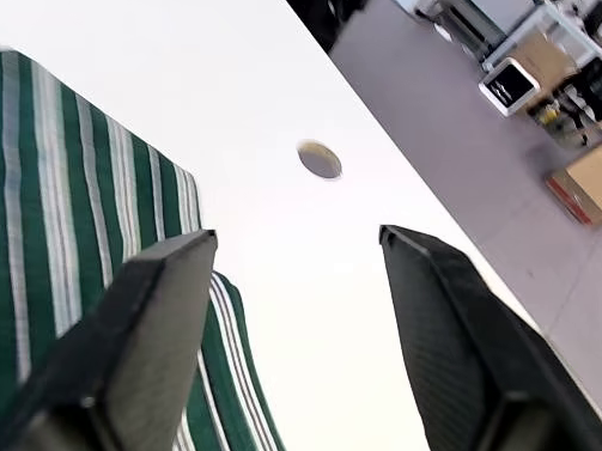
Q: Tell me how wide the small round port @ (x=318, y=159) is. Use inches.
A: 2.0 inches
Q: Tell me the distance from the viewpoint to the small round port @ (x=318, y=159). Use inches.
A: 14.0 inches
